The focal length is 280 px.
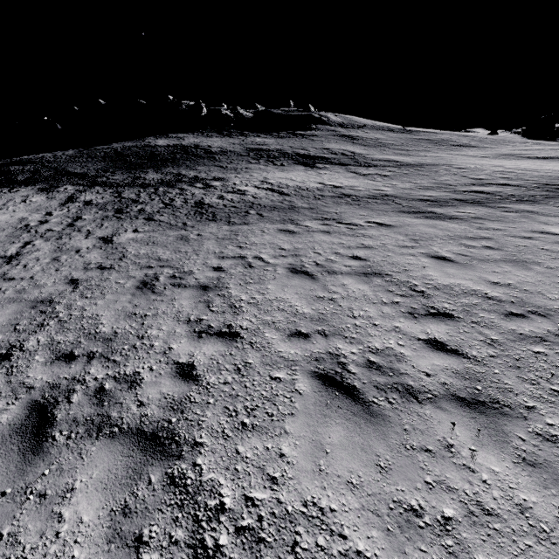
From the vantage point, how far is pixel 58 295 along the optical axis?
23.7ft

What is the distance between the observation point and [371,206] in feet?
47.8

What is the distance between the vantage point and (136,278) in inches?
312

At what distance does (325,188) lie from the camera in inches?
771

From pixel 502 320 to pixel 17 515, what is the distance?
23.9ft

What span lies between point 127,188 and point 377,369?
24.1 m

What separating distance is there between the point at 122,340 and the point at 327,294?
4300mm

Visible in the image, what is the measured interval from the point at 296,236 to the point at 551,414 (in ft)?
27.5

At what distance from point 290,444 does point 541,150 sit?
188 ft

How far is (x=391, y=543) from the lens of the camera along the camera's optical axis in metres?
2.39

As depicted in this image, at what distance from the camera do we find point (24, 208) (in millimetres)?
18000

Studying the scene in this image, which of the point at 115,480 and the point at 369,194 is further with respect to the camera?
the point at 369,194

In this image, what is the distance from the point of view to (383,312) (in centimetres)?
562

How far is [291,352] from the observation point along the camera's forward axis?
15.4 ft

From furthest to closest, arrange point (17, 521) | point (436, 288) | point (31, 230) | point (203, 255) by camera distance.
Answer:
point (31, 230)
point (203, 255)
point (436, 288)
point (17, 521)

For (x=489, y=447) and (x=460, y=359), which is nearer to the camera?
(x=489, y=447)

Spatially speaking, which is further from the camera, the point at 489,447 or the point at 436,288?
the point at 436,288

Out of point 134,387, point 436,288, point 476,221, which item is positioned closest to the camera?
point 134,387

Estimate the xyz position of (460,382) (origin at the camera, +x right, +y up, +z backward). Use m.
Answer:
(2.54, -1.44, -3.92)

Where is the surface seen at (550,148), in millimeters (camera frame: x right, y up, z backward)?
(41754, 20104, -43031)

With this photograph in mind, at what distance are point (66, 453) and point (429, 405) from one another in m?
4.48

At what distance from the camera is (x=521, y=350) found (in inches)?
174

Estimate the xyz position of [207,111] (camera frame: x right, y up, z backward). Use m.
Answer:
(-15.69, 36.60, -60.84)
